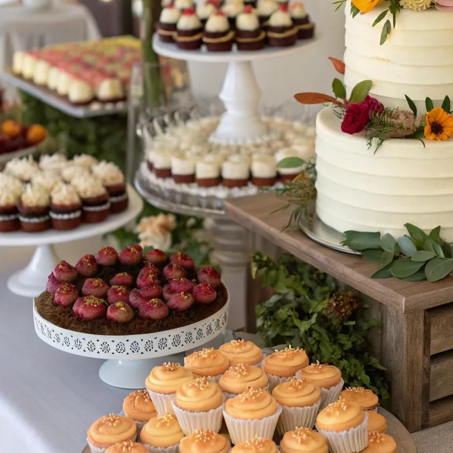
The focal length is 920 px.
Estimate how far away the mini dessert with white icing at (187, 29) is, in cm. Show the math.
Edges: (189, 8), (189, 50)
Actual size ≈ 10.1 cm
Size in the image = 50 - 8 = 42 px
Depth = focal length * actual size / size in the image = 920 * 10.1 / 42 = 221.2 cm
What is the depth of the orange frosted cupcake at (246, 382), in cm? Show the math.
Edges: (218, 385), (265, 373)
Actual size ≈ 6.4 cm
Size in the image = sqrt((265 - 218)^2 + (385 - 373)^2) = 49 px
Depth = focal length * actual size / size in the image = 920 * 6.4 / 49 = 120.2 cm
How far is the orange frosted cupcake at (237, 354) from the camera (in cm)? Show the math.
Edges: (219, 353), (262, 352)
Actual size ≈ 6.0 cm
Size in the image = sqrt((262 - 219)^2 + (353 - 352)^2) = 43 px
Depth = focal length * actual size / size in the image = 920 * 6.0 / 43 = 128.4 cm
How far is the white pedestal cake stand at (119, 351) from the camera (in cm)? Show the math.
Edges: (34, 330), (227, 325)
Actual size ≈ 28.0 cm
Size in the image = sqrt((227 - 34)^2 + (330 - 325)^2) = 193 px
Depth = focal length * actual size / size in the image = 920 * 28.0 / 193 = 133.5 cm
